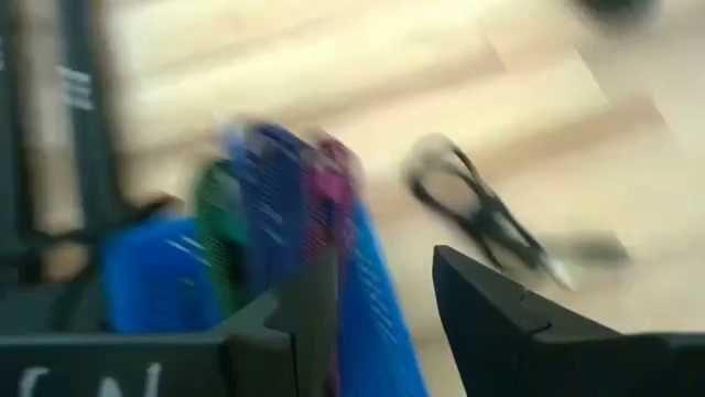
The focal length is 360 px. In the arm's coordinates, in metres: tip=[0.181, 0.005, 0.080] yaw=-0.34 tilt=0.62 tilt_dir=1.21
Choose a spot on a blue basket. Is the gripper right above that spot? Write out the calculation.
Blue basket: pixel (162, 301)
Going straight down, the gripper lands at: (377, 276)
Offset right in the picture ~ -0.106 m
Offset up in the picture ~ -0.011 m
Picture right, in the arm's axes = (cos(yaw), sin(yaw)) = (cos(-0.34), sin(-0.34)) = (0.943, -0.333)
Picture up, in the arm's axes = (-sin(yaw), cos(yaw)) = (0.333, 0.943)
Move = offset right * picture right + offset up * picture up = -0.106 * (0.943, -0.333) + (-0.011) * (0.333, 0.943) = (-0.104, 0.025) m
Target = tip + move = (0.181, 0.005) + (-0.104, 0.025) = (0.077, 0.030) m
Length of the move = sqrt((-0.104)**2 + 0.025**2) = 0.107 m
Lined up (within 0.02 m)? 0.107 >= 0.02, so no
